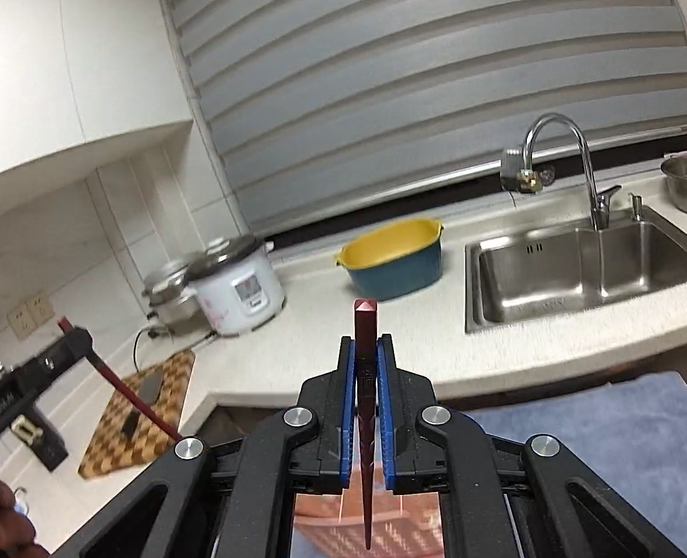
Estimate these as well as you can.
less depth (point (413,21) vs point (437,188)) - Point (413,21).
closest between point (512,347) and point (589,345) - Point (589,345).
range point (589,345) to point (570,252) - 0.493 m.
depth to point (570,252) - 0.829 m.
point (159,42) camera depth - 0.918 m.
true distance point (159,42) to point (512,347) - 1.392 m.
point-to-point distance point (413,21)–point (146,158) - 1.018 m.
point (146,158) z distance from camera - 1.101 m.
